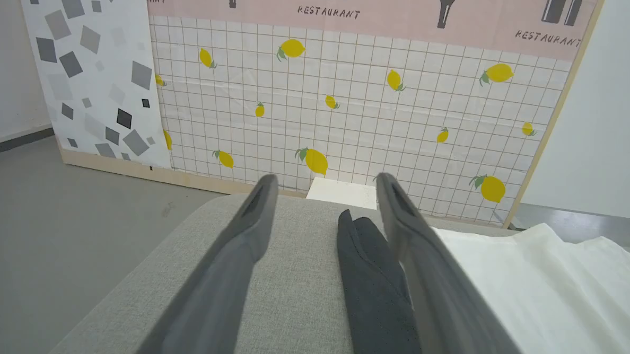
Distance from camera: which is greater, the lemon-patterned tiled screen at 349,104 or the spot at pixel 420,298? Reply in plain English.
Looks like the lemon-patterned tiled screen at 349,104.
the spot at pixel 509,25 further from lens than the spot at pixel 87,53
no
Between the spot at pixel 250,16 and the spot at pixel 85,70, which is further from where the shot was taken? Reply in plain English.
The spot at pixel 85,70 is deeper.
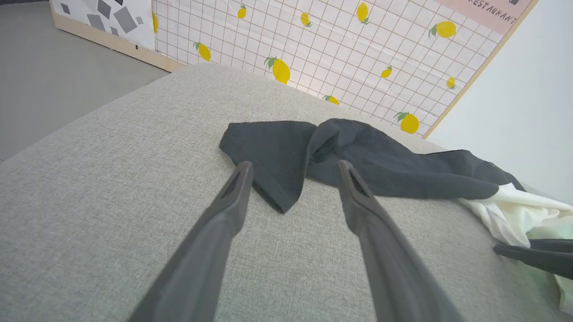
Distance from camera: which is greater, the spot at pixel 407,61 or the sleeve cuff at 268,151? Reply in plain English.
Looks like the spot at pixel 407,61.
the spot at pixel 53,24 further from lens than the spot at pixel 410,29
yes
Between the spot at pixel 494,128 and the spot at pixel 167,211, which is further from where the shot was taken? Reply in plain English.
The spot at pixel 494,128 is deeper.
